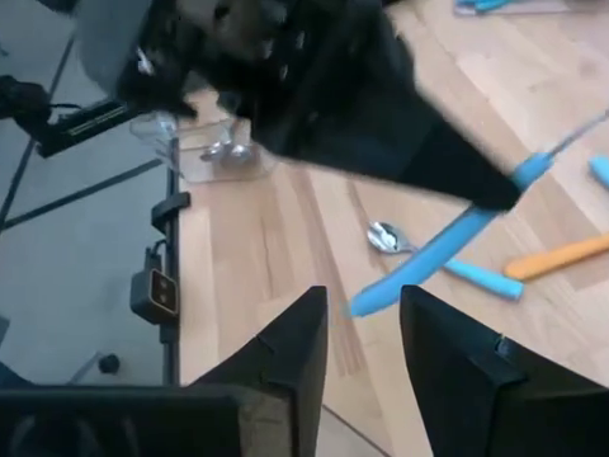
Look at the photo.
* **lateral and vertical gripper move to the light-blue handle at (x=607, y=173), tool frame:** 25.6 cm right; 2.7 cm down
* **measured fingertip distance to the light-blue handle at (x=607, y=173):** 38.3 cm
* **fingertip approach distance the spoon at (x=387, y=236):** 29.1 cm
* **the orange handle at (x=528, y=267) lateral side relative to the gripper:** right
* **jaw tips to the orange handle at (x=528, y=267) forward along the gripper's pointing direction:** 23.0 cm
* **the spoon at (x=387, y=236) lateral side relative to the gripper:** right
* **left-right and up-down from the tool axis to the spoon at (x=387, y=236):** 5.4 cm right; 9.5 cm down
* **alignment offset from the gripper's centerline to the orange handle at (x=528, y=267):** 17.0 cm right; 10.0 cm down
